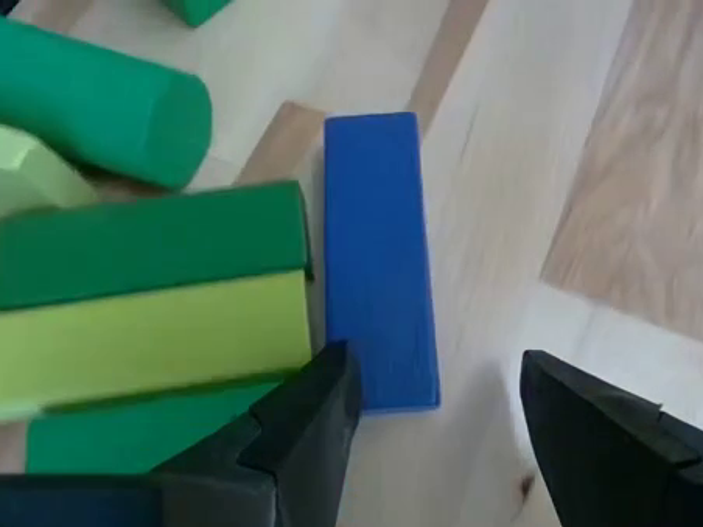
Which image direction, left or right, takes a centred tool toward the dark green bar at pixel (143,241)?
left
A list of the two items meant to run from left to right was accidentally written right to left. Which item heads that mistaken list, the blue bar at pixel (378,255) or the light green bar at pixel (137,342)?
the blue bar
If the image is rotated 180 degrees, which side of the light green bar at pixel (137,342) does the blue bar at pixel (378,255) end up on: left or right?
left
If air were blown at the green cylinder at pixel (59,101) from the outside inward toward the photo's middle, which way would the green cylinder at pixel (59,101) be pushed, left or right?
right
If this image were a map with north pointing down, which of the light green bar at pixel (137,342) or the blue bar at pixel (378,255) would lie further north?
the light green bar
